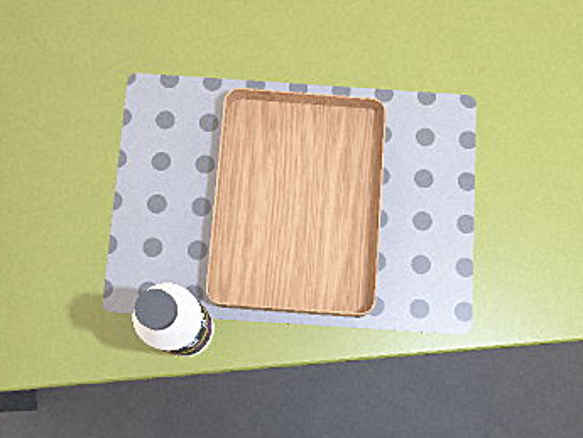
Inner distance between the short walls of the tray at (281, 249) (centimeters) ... 21.0
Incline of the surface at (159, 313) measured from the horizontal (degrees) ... 1
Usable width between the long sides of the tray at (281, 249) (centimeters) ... 15.5
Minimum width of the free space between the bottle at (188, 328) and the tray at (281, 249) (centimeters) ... 0.9
